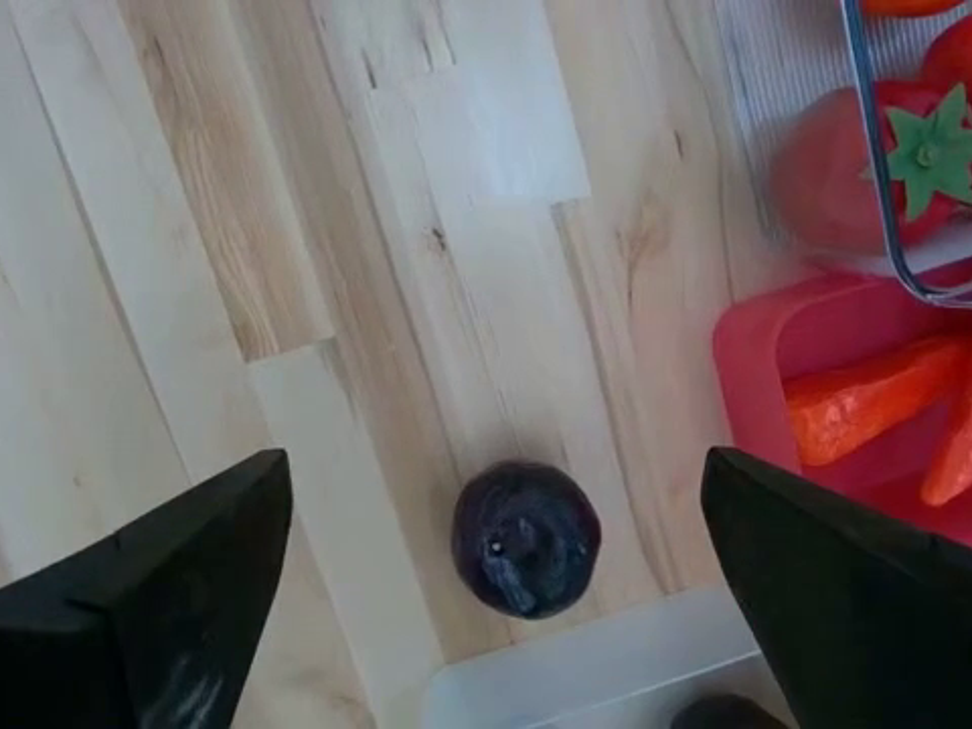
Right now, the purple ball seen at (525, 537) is 17.0 centimetres from the gripper tips.
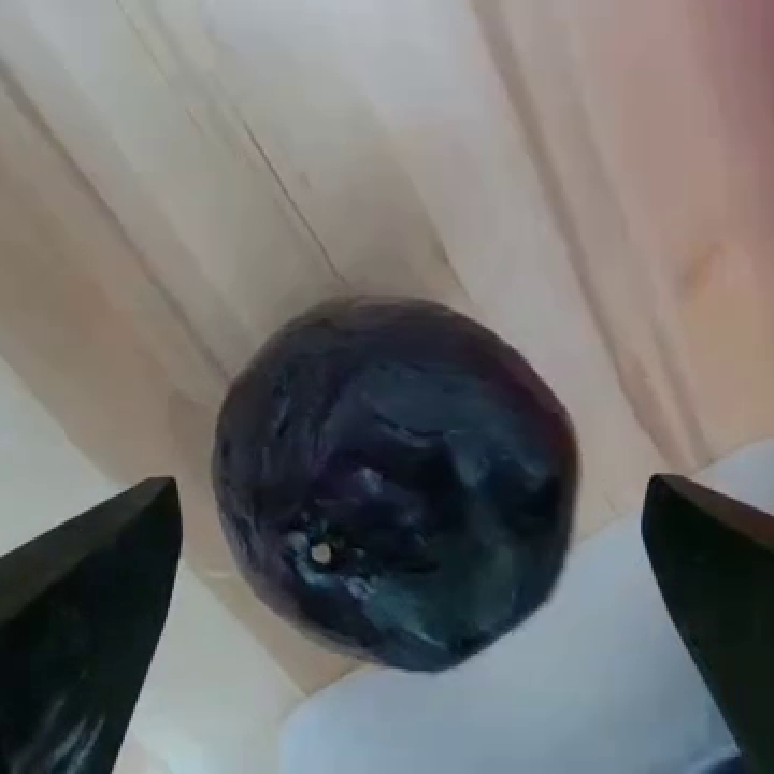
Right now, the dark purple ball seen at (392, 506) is 0.6 centimetres from the gripper tips.
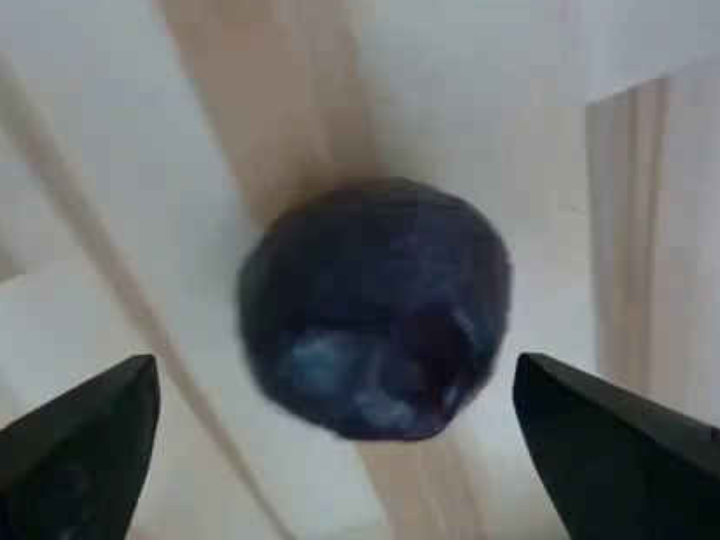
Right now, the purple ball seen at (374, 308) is 1.6 centimetres from the gripper tips.
